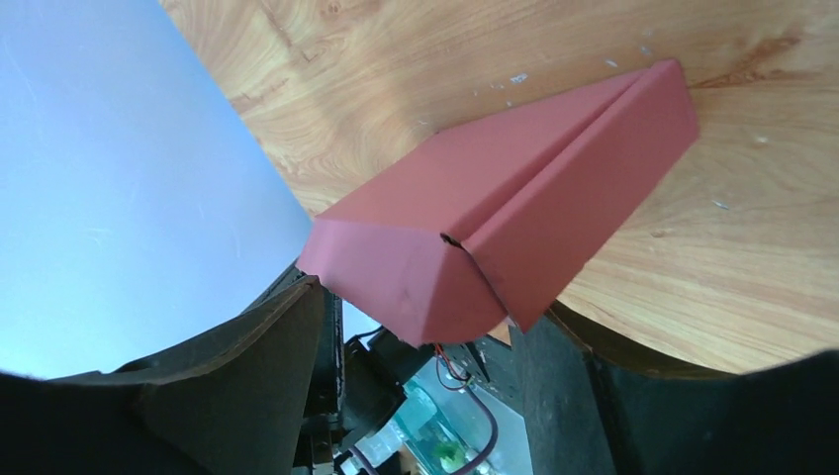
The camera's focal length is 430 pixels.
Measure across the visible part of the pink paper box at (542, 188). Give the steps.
Real size ≈ 10.6 cm
Edges: (366, 312), (686, 88)
Apparent size = √((686 − 366)² + (312 − 88)²) = 391 px
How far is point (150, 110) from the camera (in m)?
0.57
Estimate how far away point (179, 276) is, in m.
0.62
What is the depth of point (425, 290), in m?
0.10
